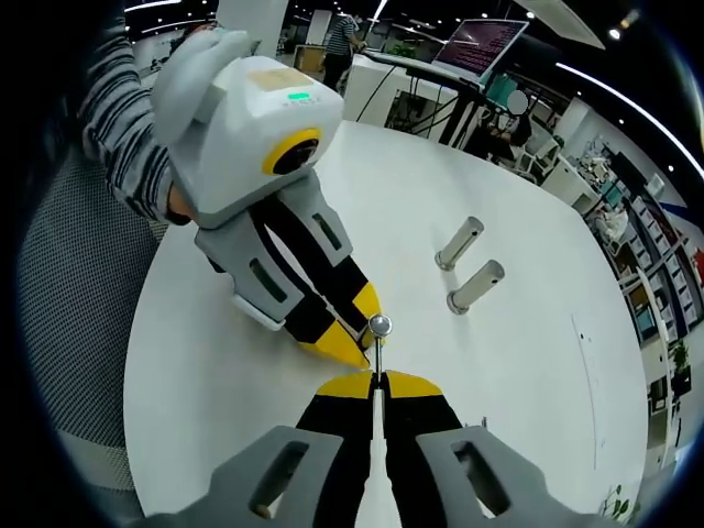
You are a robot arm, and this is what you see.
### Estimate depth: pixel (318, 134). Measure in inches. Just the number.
3.1

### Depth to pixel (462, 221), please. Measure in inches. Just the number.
12.0

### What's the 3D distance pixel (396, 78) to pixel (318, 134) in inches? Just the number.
72.9

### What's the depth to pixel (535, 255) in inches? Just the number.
12.7

